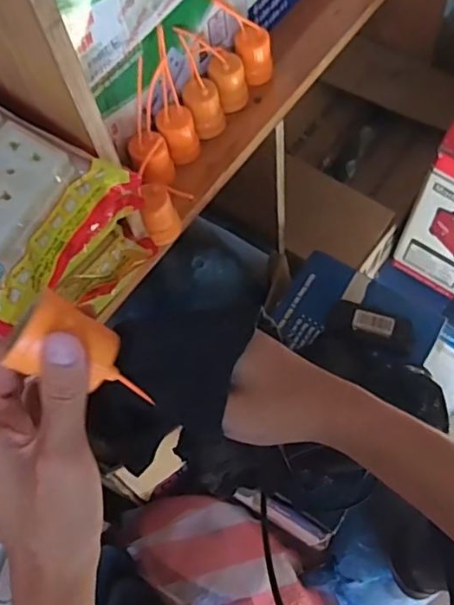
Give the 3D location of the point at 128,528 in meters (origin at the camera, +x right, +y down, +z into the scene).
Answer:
(-0.152, 0.351, 0.846)

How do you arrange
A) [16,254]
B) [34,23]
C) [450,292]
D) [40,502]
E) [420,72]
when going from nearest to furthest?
[40,502] < [34,23] < [16,254] < [450,292] < [420,72]

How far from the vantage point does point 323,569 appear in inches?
35.48

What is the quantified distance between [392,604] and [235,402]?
0.720m

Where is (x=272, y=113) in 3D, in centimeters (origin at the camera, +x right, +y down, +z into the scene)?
(5.2, -21.0, 64.5)

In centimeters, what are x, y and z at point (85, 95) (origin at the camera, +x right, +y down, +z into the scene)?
(-9.5, -13.8, 39.7)

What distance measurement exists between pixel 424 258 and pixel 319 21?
1.222 ft

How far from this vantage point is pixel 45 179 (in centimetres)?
40.5

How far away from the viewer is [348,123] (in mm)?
1042

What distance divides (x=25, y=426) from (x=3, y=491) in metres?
0.035

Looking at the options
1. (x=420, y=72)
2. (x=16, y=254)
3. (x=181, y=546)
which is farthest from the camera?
(x=420, y=72)

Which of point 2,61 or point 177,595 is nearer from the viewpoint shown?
point 2,61

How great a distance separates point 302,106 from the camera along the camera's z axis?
1.030m

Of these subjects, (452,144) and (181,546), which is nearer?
(452,144)

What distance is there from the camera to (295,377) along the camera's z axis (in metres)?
0.324

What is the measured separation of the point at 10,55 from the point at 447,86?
0.868 meters

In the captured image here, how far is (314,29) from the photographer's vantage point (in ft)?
2.352

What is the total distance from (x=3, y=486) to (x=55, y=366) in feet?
0.223

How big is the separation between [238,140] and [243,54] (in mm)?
98

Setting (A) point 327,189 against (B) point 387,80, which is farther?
(B) point 387,80

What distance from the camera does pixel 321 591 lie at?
0.899 m

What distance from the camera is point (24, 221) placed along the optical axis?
1.310 feet

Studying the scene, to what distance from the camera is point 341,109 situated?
103.8cm
